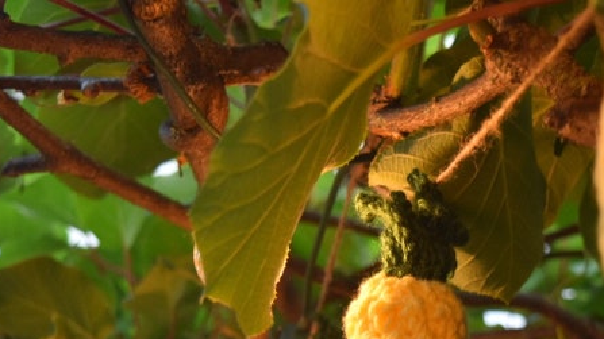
| the green leaf near (x=481, y=199) depth value (inches) | 24.5 |
| camera range to the spot at (x=11, y=300) (inches) | 38.5 |
| sensor-to-hanging pineapple decoration near (x=411, y=327) distance (inches) | 21.9 |
| the spot at (x=589, y=336) depth from viewpoint (inches) | 37.9 |
| the spot at (x=188, y=80) camera depth (inches) | 25.6 |
